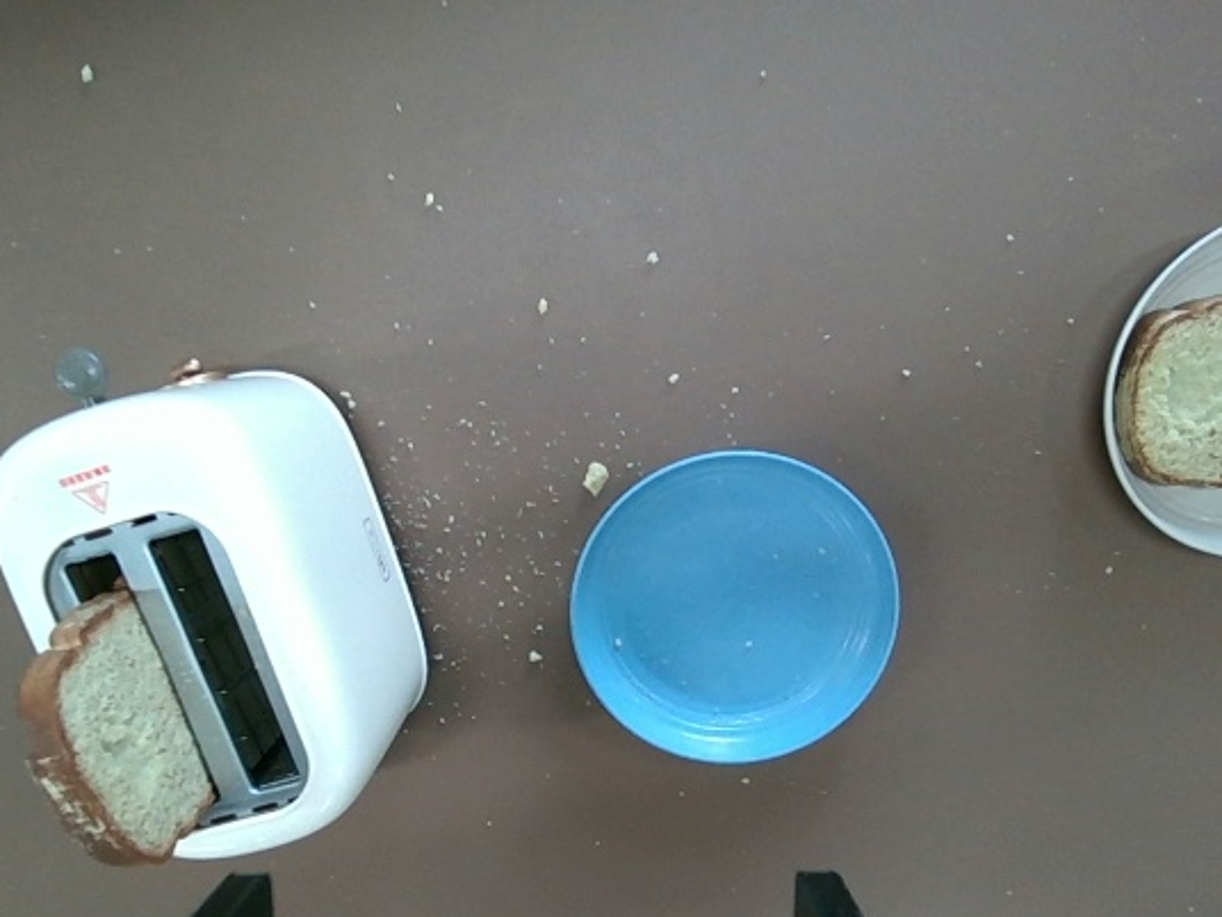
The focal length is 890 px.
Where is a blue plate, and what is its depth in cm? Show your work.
Position in the image: (735, 594)
Endpoints: (571, 606), (899, 606)
Apparent size = 899 - 571 = 328 px
True size: about 19.8 cm
Distance = focal length * true size / apparent size = 890 * 19.8 / 328 = 53.7 cm
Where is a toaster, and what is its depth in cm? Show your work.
Position in the image: (213, 491)
Endpoints: (136, 396), (304, 834)
Apparent size = sqrt((304 - 136)^2 + (834 - 396)^2) = 469 px
True size: about 21.5 cm
Distance = focal length * true size / apparent size = 890 * 21.5 / 469 = 40.8 cm
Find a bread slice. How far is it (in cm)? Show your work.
Position in the image: (117, 763)
Endpoints: (59, 625), (155, 861)
Apparent size = sqrt((155 - 59)^2 + (861 - 625)^2) = 255 px
True size: about 10.6 cm
Distance = focal length * true size / apparent size = 890 * 10.6 / 255 = 37.0 cm
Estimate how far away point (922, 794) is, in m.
0.587
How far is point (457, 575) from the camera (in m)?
0.555
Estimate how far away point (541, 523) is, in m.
0.545
